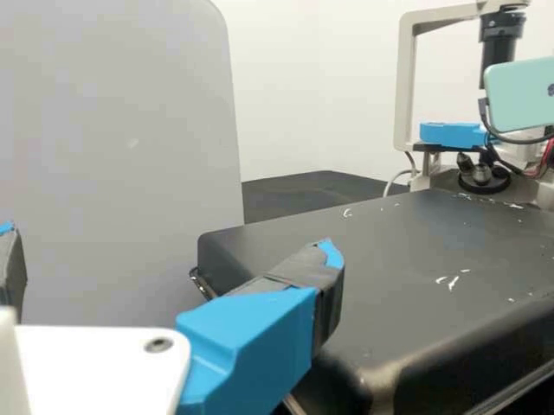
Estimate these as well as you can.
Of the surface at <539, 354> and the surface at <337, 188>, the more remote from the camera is the surface at <337, 188>.
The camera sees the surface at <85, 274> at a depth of 38.2cm.
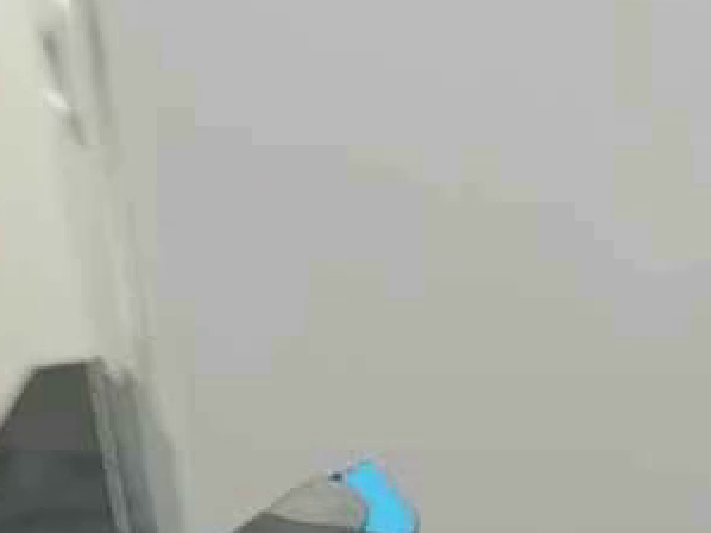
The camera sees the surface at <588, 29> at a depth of 26.0cm.
